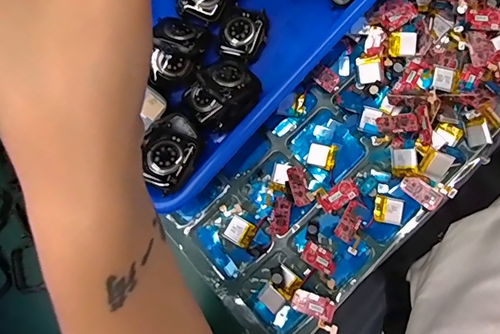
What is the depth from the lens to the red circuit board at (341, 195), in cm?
29.1
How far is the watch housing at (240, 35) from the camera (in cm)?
31.0
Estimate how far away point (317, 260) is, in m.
0.283
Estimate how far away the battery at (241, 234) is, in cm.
29.2
